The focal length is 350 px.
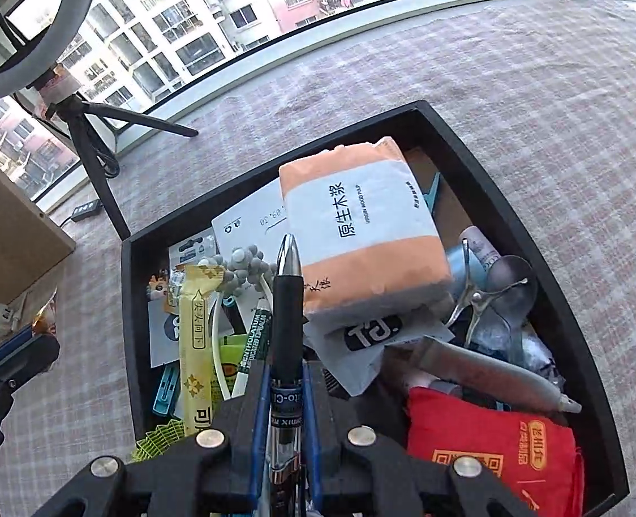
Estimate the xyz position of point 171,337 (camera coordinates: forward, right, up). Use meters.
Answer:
(0.267, -0.122, -0.065)

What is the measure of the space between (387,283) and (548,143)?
0.261 metres

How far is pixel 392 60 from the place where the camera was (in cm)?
39.6

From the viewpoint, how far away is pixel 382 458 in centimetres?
6.8

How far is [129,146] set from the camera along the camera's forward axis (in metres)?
0.466

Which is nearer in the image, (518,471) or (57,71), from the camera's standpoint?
(518,471)

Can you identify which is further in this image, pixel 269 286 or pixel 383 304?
pixel 269 286

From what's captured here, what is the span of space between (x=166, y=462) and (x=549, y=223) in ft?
1.023

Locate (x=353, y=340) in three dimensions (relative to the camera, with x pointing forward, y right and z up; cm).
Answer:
(21.2, 2.3, -5.1)

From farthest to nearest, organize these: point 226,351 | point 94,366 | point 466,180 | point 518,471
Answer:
point 94,366
point 466,180
point 226,351
point 518,471

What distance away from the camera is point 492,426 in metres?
0.146

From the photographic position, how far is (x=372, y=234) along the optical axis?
7.44 inches

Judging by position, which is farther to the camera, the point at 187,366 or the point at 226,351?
the point at 226,351

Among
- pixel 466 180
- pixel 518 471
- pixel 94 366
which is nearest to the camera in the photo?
pixel 518 471

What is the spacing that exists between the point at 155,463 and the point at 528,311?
21.4 cm

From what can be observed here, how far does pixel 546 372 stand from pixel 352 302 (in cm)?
13.4

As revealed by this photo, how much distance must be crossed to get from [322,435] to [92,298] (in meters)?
0.397

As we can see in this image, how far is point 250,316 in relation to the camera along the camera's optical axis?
248 mm

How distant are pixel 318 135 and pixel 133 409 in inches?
12.74

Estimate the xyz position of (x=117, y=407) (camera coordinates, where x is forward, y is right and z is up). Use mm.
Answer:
(286, -201, -149)

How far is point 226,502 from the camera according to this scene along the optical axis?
0.058 m

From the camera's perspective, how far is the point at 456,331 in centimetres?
19.6

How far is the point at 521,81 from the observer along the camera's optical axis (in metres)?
0.329
